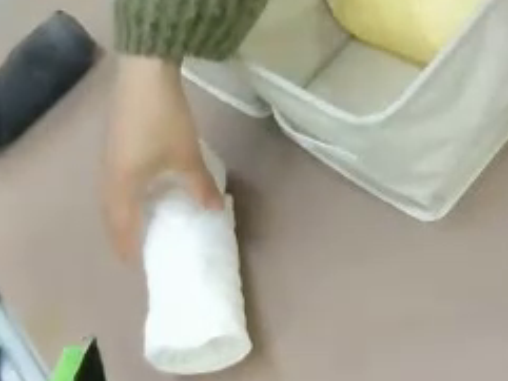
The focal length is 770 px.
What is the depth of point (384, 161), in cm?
55.7
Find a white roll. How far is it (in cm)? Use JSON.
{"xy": [194, 323], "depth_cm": 56.8}
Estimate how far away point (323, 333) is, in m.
0.60
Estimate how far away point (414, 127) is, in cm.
53.4
